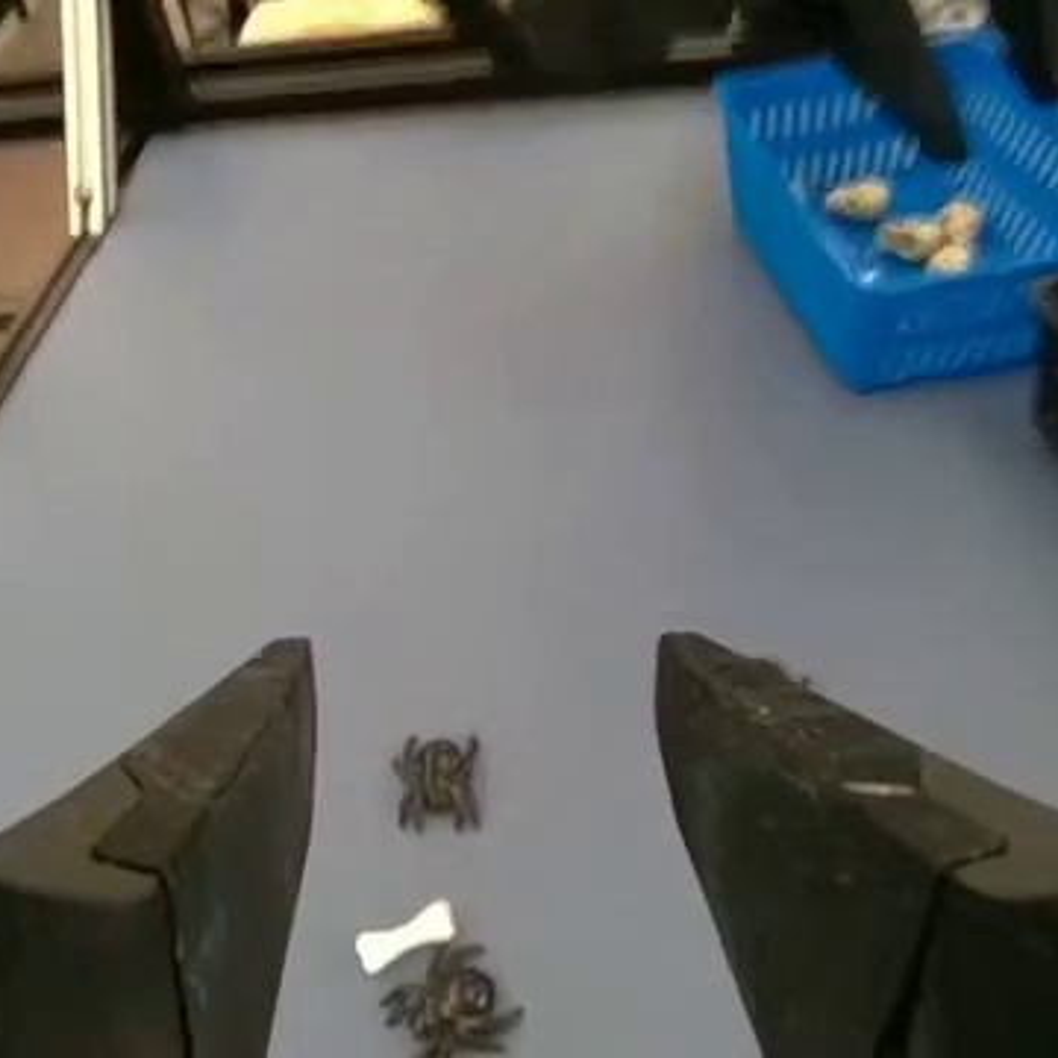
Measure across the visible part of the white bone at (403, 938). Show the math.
True size ≈ 2.5 cm
Endpoints: (360, 957), (450, 919)
Apparent size = √((450 − 360)² + (957 − 919)²) = 98 px
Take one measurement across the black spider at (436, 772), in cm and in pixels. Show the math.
True size ≈ 2.3 cm
Endpoints: (436, 739), (436, 821)
Apparent size = 821 − 739 = 82 px
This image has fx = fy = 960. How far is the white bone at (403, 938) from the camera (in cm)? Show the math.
Distance = focal length × true size ÷ apparent size = 960 × 2.5 ÷ 98 = 24.5 cm
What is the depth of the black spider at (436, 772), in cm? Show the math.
Distance = focal length × true size ÷ apparent size = 960 × 2.3 ÷ 82 = 26.9 cm
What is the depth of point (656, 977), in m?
0.23
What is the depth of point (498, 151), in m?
0.51
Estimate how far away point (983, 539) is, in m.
0.30
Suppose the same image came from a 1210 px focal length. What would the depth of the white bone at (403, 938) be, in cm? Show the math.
Distance = focal length × true size ÷ apparent size = 1210 × 2.5 ÷ 98 = 30.9 cm
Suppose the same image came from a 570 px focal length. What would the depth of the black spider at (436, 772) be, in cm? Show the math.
Distance = focal length × true size ÷ apparent size = 570 × 2.3 ÷ 82 = 16.0 cm
